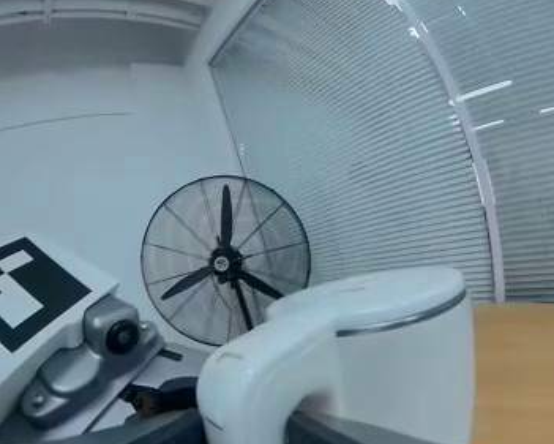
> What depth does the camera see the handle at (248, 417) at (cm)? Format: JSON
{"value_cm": 6.3}
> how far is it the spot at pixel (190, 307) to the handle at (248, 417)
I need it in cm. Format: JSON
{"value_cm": 93.0}
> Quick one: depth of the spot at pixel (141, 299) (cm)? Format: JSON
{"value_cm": 94.3}
